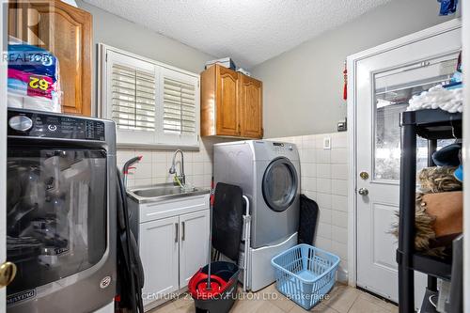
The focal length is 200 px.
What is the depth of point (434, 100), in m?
0.499
